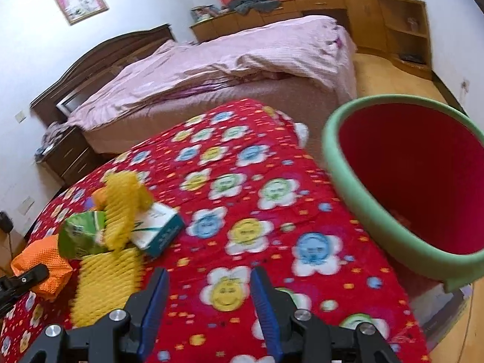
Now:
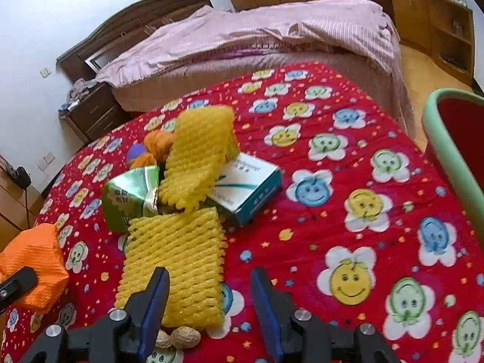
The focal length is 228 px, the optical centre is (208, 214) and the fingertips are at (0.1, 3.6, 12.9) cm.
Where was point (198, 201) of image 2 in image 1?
[123, 242]
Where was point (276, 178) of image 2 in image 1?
[176, 220]
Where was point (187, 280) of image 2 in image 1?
[114, 297]
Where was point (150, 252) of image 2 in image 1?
[94, 279]
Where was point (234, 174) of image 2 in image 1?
[147, 220]
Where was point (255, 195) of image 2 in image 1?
[159, 235]
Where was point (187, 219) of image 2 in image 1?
[116, 256]
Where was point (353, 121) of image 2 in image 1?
[255, 156]
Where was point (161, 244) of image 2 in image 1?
[100, 273]
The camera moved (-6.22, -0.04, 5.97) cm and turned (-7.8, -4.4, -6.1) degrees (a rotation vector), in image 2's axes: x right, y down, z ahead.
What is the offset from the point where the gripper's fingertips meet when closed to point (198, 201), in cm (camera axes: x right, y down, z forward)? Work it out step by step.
In image 1: (123, 242)
Lens distortion: too large to triangulate
Depth ≈ 15.5 cm
Right of the camera = (x - centre x) × depth / focal length = (198 - 208) × 15.5 / 228 = -0.7 cm
Down from the camera = (y - centre y) × depth / focal length = (201 - 214) × 15.5 / 228 = -0.9 cm
Offset = (right, down, depth) - fingertips = (-0.7, -0.9, 15.5) - (0.1, 3.6, 12.9) = (-0.8, -4.5, 2.6) cm
Between the fingers? no
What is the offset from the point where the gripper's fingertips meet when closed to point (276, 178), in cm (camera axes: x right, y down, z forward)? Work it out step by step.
In image 1: (176, 220)
Lens distortion: small
Corrected for the turn = (176, 220) rotated by (7.8, 4.4, 6.1) degrees = (195, 186)
Parallax in x = 195 - 276 = -81 px
Pixels from centre = 195 - 208 = -13 px
Depth = (focal length × move right - pixels from centre × move ahead) / parallax = (228 × (-6.22) - (-13) × 5.97) / (-81) = (-1418.16 - (-77.61)) / (-81) = -1340.55 / (-81) = 16.6 cm
Right of the camera ≈ 5.1 cm
Down from the camera ≈ -2.7 cm
Offset = (right, down, depth) - fingertips = (5.1, -2.7, 16.6) - (0.1, 3.6, 12.9) = (5.0, -6.3, 3.7) cm
Between the fingers? no
